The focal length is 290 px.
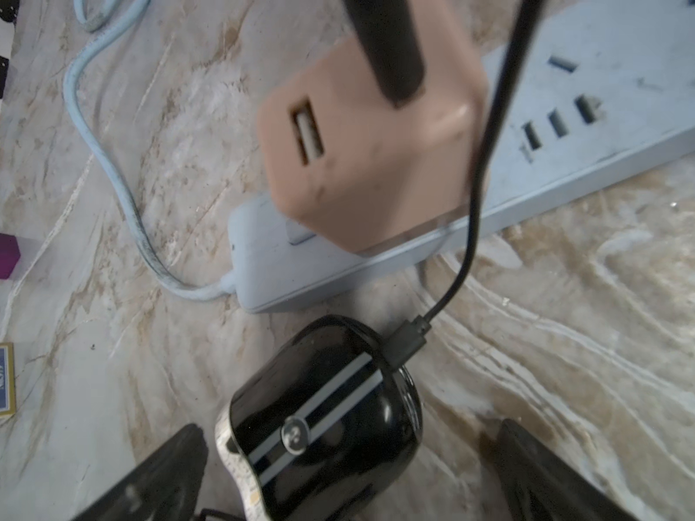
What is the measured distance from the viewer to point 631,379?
0.270ft

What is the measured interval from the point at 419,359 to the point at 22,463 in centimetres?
31.0

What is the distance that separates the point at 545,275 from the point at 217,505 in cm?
16.8

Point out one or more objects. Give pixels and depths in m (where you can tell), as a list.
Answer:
- black cable [475, 216]
- shaver [322, 420]: 0.085 m

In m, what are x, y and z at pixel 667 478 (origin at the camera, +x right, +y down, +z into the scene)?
(0.086, 0.055, 0.076)

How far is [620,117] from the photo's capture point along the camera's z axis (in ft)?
0.23

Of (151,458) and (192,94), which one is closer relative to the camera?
(151,458)

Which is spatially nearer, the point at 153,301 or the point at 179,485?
the point at 179,485

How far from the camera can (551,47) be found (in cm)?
8.0

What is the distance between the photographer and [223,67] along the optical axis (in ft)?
0.61

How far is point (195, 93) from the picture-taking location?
0.19m

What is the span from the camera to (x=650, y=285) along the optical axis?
84 millimetres

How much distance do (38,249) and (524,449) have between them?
1.217ft

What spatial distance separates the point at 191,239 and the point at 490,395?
0.17 meters

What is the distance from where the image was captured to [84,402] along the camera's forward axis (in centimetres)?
19.3

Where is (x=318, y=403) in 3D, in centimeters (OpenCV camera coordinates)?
(-0.9, 4.1, 8.7)

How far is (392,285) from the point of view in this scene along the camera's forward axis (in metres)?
0.12

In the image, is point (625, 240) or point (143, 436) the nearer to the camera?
point (625, 240)
